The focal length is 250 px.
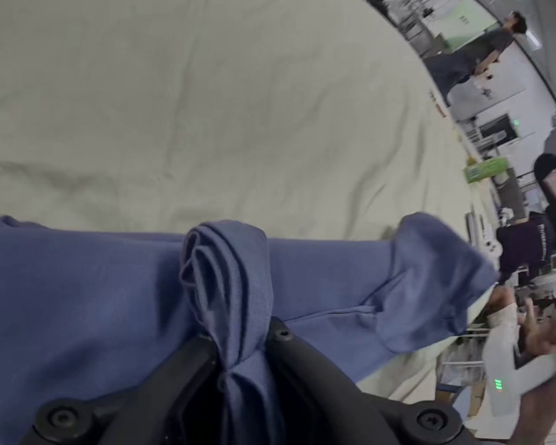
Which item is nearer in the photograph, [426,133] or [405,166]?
[405,166]

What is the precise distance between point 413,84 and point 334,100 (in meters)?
0.462

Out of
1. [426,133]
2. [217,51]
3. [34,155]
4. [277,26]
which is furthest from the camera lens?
[426,133]

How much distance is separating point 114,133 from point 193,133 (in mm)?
50

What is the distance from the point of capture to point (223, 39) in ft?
0.592

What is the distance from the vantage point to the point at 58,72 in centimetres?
9.4

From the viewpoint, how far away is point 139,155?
122 millimetres

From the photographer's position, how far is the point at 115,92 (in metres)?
0.117

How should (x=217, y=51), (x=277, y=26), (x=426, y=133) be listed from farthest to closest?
(x=426, y=133)
(x=277, y=26)
(x=217, y=51)

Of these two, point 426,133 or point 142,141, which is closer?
point 142,141

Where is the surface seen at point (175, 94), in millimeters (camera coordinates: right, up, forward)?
(-67, 86, 142)

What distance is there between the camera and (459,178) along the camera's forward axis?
53.1 centimetres

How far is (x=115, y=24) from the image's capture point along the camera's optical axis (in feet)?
0.401

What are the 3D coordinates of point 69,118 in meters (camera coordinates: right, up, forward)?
(-0.117, 0.059, 0.098)

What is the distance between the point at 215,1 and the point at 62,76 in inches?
7.53

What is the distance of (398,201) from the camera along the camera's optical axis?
0.274m

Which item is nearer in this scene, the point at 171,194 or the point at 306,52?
the point at 171,194

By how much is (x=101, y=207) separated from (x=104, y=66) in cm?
9.9

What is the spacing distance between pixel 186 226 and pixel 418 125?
0.472 m

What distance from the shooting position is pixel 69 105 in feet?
0.322

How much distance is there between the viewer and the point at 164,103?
13.6cm

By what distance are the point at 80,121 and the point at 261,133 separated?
12.3cm

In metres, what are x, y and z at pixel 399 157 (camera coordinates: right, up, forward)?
(0.167, 0.085, 0.307)
